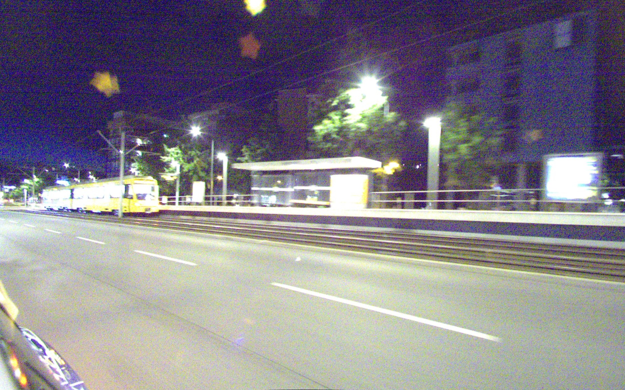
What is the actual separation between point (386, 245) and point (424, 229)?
5.01 m

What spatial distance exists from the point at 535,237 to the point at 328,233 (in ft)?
25.8

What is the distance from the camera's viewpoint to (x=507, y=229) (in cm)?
1244

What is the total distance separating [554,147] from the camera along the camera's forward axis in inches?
1285

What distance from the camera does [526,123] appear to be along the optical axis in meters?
34.3

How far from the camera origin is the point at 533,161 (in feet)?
111

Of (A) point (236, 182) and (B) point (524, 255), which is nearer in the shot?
(B) point (524, 255)

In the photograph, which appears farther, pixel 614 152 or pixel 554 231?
pixel 614 152

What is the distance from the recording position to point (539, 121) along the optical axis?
33.6 meters

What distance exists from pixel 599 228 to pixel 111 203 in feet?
116

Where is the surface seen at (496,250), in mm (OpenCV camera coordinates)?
(5478, 1596, 9416)

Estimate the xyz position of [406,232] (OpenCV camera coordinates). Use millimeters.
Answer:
(4573, 1763, 15106)

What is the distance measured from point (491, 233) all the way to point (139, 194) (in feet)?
91.6

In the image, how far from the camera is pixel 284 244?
989 cm

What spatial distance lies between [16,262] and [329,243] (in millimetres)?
8704

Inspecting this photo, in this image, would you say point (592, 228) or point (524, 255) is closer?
point (524, 255)

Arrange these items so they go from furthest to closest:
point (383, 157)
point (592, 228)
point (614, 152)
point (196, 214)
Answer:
point (614, 152) > point (383, 157) > point (196, 214) > point (592, 228)

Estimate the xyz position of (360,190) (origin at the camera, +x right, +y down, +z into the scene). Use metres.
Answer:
(3.01, -0.19, 18.32)

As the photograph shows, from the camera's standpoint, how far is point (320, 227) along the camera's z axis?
18563 mm

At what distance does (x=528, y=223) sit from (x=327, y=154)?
80.2ft

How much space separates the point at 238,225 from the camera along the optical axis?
21380 mm

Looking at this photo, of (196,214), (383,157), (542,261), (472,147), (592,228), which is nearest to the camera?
(542,261)

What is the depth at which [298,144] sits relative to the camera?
6274 centimetres
